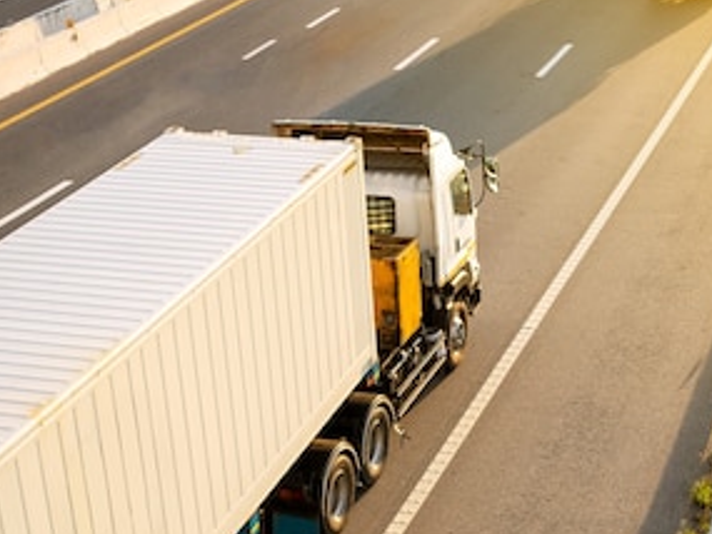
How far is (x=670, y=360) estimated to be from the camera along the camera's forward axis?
14.8 metres

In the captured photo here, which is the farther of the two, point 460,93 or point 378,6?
point 378,6

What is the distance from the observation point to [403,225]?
543 inches

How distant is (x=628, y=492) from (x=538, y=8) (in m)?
19.1

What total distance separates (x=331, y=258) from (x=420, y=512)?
9.93ft

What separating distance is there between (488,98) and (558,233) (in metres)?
6.18

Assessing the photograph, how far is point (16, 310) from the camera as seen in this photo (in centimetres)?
907

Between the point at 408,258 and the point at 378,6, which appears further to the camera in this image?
the point at 378,6

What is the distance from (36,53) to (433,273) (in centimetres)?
1534

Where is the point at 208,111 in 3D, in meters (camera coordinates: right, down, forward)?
(-2.83, -3.03, 24.03)

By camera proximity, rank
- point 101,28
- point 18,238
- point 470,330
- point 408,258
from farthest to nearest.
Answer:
point 101,28 → point 470,330 → point 408,258 → point 18,238

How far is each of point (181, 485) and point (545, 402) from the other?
19.9 feet

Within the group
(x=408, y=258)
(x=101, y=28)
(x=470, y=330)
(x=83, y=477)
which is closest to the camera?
(x=83, y=477)

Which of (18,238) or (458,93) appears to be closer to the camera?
(18,238)

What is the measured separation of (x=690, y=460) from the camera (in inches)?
508

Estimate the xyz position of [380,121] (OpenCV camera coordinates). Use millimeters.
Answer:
(471, -2707, 22641)

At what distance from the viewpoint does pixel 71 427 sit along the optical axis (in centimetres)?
795

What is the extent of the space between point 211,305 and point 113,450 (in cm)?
141

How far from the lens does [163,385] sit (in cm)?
886

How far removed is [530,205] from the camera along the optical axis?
1920 cm

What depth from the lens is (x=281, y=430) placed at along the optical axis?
10670 millimetres

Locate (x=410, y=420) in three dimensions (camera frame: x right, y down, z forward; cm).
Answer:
(64, 176, 1409)

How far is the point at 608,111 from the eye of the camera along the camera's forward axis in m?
22.9
